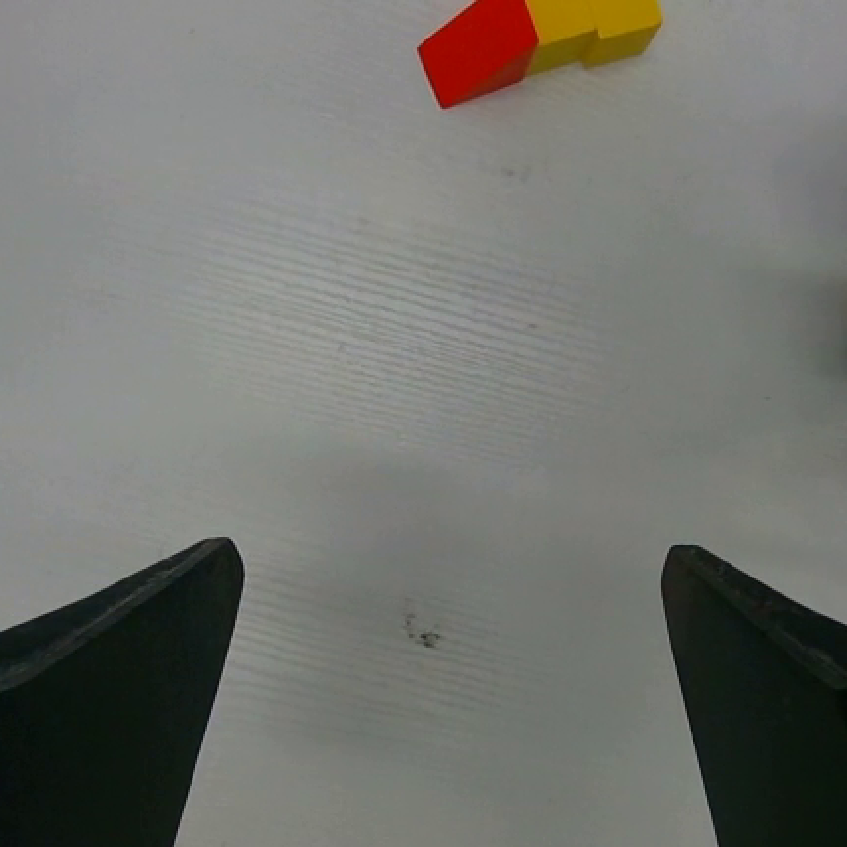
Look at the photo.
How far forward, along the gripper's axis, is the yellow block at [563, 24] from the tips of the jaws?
21.5 cm
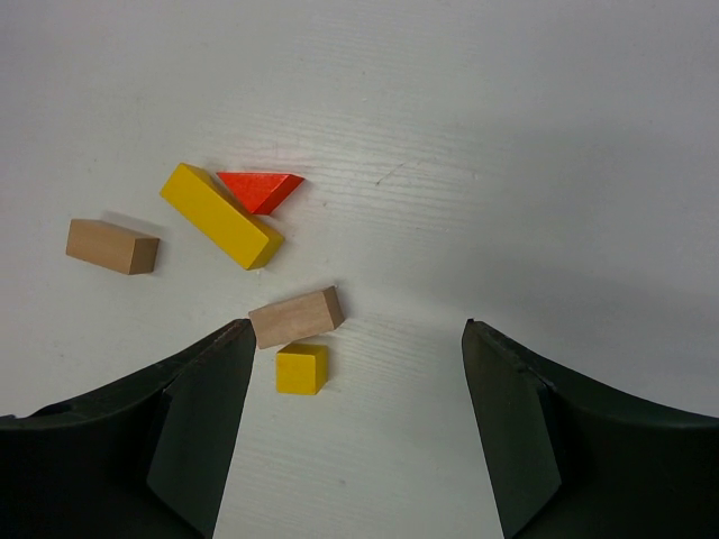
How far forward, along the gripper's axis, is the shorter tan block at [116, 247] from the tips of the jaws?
11.2 cm
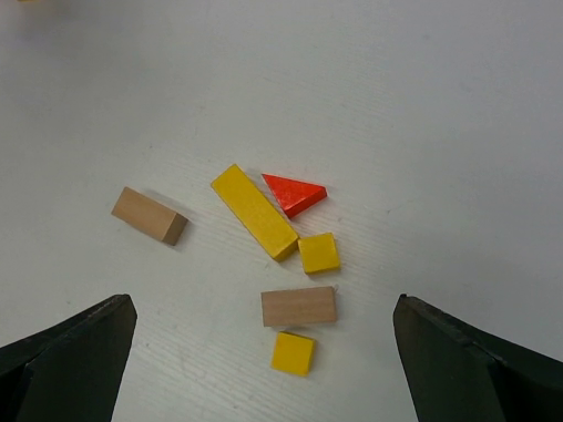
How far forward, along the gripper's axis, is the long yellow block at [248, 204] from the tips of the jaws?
14.7 cm
